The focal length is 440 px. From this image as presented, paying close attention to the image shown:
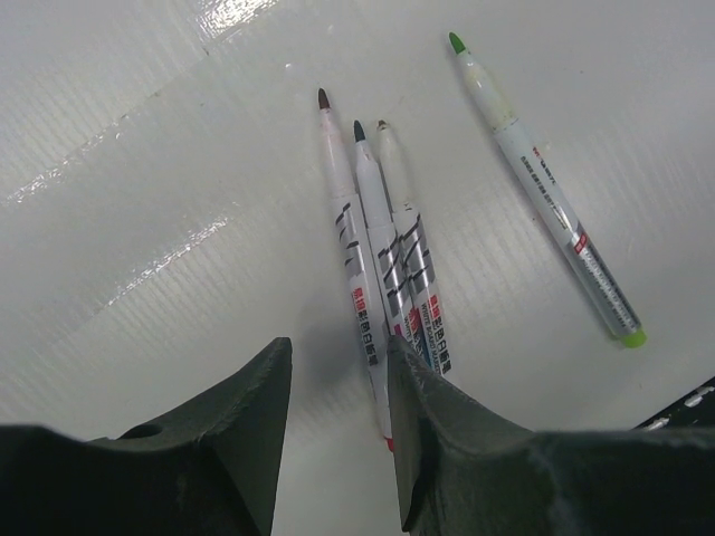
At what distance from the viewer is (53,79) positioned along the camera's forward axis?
13.7 centimetres

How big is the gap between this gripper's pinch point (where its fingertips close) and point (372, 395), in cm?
3.4

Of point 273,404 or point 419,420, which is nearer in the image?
point 419,420

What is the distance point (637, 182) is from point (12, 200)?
0.221m

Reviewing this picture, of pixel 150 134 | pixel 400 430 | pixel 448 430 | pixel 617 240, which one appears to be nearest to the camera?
pixel 448 430

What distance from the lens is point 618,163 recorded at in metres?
0.159

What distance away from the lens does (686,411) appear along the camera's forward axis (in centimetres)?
18.3

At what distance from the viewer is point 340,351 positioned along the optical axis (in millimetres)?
164

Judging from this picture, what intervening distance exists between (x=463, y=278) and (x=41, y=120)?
15.3cm

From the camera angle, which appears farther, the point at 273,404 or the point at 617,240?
the point at 617,240

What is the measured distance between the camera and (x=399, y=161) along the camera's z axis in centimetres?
14.8

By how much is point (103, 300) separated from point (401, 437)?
117mm

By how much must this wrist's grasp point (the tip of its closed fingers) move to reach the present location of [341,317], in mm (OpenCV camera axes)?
(0, -8, 13)

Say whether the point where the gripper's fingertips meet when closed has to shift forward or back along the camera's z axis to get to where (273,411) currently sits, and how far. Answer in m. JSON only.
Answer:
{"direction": "back", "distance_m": 0.040}

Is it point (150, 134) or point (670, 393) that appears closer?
point (150, 134)

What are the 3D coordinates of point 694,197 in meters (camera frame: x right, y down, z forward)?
(0.127, -0.029, 0.164)

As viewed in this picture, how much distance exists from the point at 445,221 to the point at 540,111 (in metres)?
0.051

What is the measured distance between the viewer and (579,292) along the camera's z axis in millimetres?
168

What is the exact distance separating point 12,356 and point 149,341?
4.8 centimetres

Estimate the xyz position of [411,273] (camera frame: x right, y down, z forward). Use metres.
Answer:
(0.017, 0.000, 0.154)

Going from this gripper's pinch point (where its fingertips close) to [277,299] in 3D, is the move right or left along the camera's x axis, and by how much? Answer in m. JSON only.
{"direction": "left", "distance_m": 0.023}

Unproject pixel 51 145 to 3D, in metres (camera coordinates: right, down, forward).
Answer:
(-0.102, -0.042, 0.141)

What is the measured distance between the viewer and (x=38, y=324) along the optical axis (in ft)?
0.502

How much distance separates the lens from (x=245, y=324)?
0.159m

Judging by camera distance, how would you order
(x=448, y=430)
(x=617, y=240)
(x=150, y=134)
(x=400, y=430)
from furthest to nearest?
(x=617, y=240) → (x=150, y=134) → (x=400, y=430) → (x=448, y=430)

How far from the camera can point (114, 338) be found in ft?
0.513
